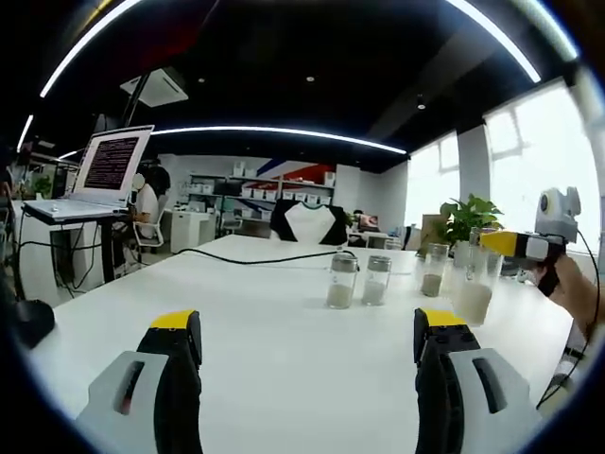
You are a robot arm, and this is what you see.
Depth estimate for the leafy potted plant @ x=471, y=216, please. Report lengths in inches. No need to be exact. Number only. 28
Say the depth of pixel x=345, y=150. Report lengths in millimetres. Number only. 4721
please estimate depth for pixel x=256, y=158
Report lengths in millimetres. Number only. 4981
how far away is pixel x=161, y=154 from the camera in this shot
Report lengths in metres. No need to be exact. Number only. 4.47
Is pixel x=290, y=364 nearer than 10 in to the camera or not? yep
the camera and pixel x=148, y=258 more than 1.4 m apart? yep
